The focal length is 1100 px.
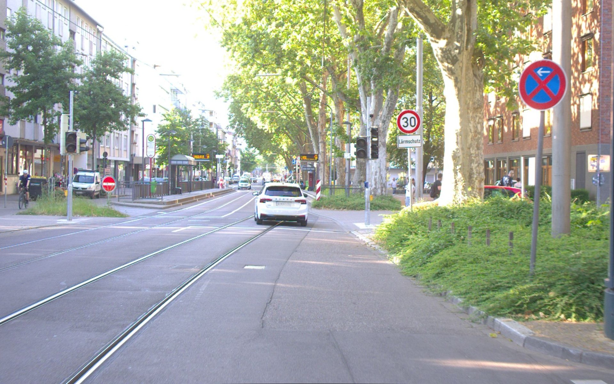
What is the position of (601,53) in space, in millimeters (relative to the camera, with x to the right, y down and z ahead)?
(15028, -6752, 55499)

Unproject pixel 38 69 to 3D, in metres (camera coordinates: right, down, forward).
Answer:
(-14.80, -6.54, 60.85)

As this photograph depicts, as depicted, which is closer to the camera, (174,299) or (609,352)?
(609,352)

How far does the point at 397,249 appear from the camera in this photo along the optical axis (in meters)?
24.8

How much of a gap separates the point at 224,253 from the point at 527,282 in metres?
9.96

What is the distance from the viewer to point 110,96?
75.6 m

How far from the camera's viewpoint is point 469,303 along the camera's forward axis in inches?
542

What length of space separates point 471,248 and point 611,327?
627 cm

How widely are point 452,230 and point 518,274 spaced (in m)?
6.56

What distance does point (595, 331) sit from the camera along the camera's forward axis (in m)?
11.0

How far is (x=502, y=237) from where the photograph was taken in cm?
1747

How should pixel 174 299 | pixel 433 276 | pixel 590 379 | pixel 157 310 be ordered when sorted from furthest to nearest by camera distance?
pixel 433 276, pixel 174 299, pixel 157 310, pixel 590 379

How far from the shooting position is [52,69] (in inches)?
2346

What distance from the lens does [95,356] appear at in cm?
947

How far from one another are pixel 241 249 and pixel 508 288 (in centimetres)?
1089

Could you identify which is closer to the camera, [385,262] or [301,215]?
[385,262]

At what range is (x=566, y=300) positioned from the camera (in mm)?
11884

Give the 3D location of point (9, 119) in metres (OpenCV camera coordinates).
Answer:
(-17.21, -3.99, 63.73)

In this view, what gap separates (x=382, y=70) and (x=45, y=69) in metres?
19.2

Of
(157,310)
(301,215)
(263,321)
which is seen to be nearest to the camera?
(263,321)

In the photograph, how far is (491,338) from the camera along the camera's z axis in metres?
11.4

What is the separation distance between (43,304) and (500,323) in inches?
212

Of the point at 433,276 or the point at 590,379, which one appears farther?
the point at 433,276
